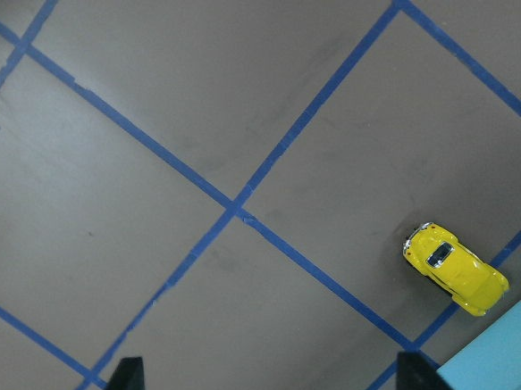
Question: From the tips of the fingers, how far is it to the car? Report lengths in meters. A rough figure will do. Digits only.
Answer: 0.30

